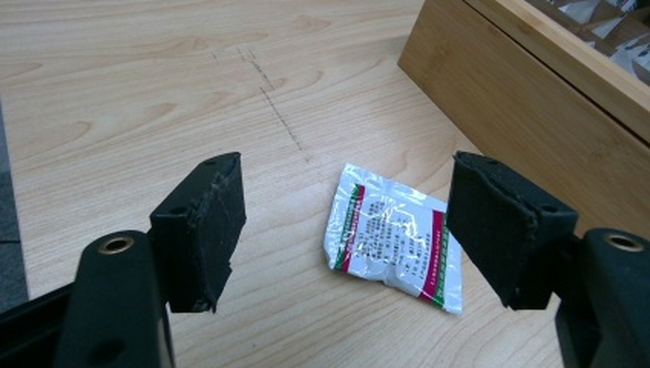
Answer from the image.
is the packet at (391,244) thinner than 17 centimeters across Yes.
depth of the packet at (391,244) About 17.9 centimeters.
